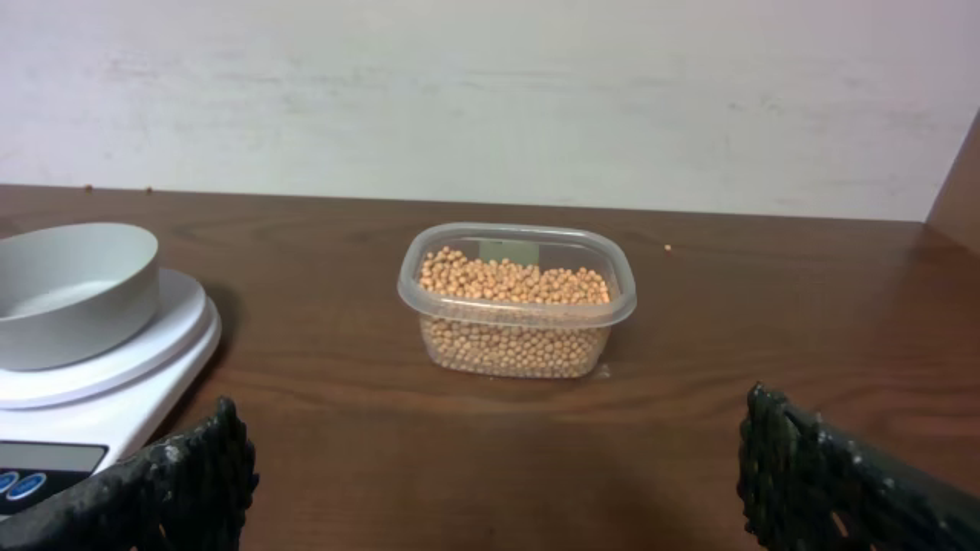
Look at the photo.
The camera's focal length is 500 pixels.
Identify whether the scale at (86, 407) is left or right of the gripper in the image.
Left
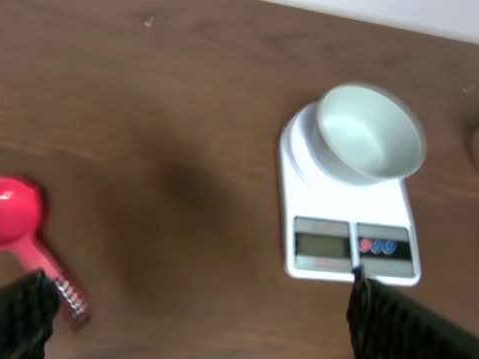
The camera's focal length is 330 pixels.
Identify whether the scale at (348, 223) is left or right of the gripper in the image.
Right
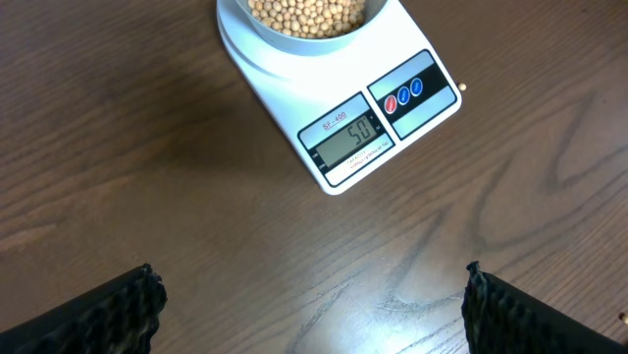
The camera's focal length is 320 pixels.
Identify whether the bowl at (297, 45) is left or right of the gripper in the image.
Left
